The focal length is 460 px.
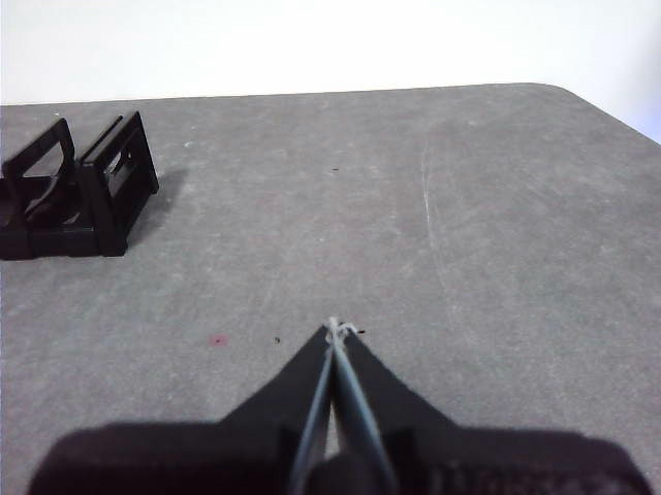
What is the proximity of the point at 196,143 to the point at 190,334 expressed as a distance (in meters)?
0.326

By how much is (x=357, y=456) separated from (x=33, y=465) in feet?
0.679

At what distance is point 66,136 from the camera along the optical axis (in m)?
0.420

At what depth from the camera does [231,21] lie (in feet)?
2.144

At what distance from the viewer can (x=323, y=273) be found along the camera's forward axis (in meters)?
0.342

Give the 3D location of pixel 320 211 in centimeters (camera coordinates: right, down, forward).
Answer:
(-1.6, -3.1, 41.8)

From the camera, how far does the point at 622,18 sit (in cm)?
69.0

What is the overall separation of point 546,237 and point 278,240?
0.712 feet

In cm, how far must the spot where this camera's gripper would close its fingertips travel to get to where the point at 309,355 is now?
2.8

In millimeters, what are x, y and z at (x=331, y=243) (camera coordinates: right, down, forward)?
(-6, -2, 374)

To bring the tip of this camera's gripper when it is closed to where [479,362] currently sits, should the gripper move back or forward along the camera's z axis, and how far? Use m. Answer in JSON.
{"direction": "forward", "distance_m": 0.138}

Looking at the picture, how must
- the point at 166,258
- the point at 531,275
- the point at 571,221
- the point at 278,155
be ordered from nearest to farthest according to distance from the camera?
the point at 531,275 < the point at 166,258 < the point at 571,221 < the point at 278,155

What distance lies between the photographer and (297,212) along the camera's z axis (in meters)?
0.416

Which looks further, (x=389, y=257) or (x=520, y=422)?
(x=389, y=257)

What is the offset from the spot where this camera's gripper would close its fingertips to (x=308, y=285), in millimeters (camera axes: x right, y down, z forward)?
(-22, 2, 198)

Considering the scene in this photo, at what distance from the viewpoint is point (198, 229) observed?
1.296 ft

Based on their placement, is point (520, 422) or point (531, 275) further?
point (531, 275)

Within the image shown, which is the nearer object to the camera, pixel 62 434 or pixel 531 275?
pixel 62 434

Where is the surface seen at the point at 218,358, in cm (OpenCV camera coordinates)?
(-7.1, 6.7, 27.6)

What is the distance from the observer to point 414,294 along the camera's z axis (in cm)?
32.2

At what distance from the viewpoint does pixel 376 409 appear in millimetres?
84

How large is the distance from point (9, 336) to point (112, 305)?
60mm

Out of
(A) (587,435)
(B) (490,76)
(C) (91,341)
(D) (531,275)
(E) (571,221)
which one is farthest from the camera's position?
(B) (490,76)

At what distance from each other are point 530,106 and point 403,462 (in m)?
0.680

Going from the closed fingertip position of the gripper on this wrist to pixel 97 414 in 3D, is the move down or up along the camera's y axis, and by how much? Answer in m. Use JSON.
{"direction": "down", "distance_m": 0.062}

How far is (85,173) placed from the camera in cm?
32.7

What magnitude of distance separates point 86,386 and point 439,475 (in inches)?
10.27
